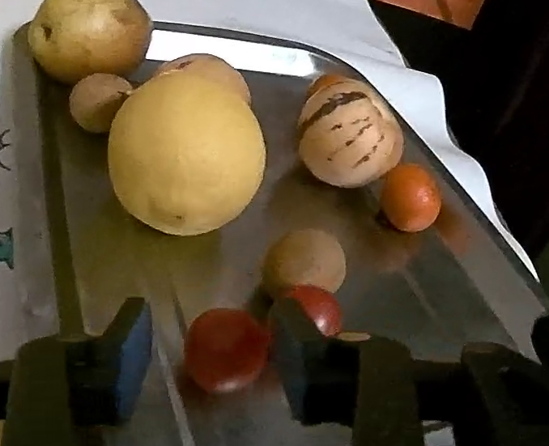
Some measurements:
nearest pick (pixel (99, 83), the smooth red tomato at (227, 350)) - The smooth red tomato at (227, 350).
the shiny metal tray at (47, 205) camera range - 196 millimeters.
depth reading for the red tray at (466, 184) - No red tray in this image.
